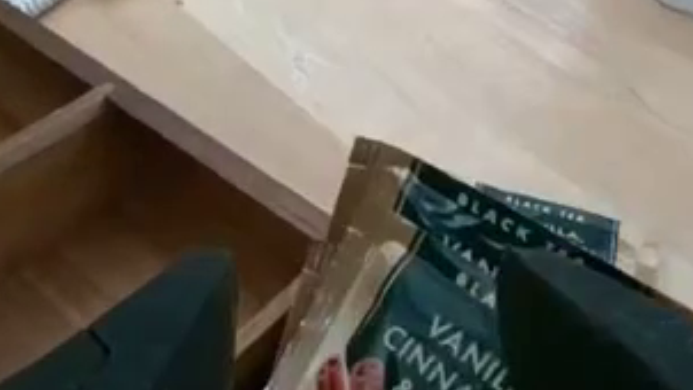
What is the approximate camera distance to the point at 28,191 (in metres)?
0.177

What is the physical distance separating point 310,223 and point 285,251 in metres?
0.013

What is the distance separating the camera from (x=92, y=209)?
0.675 ft

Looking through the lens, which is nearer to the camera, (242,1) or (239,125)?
(239,125)

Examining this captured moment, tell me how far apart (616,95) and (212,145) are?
0.171 meters

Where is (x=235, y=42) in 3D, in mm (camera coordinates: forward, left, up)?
(284, 44, 59)

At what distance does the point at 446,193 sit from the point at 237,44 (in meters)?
0.161

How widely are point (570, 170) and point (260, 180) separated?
124 millimetres

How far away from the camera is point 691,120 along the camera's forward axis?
0.902ft

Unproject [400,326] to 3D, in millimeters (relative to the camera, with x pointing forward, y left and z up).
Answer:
(139, -9, -24)

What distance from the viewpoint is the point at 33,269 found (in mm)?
201

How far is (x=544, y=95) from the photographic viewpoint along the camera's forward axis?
0.911 ft

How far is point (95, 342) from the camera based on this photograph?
0.237 feet

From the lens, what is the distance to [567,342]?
8.7cm

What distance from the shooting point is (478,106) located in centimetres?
27.0

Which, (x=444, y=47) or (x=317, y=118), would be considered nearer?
(x=317, y=118)

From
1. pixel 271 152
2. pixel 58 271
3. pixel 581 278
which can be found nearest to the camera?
pixel 581 278

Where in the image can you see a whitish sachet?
[444, 352]
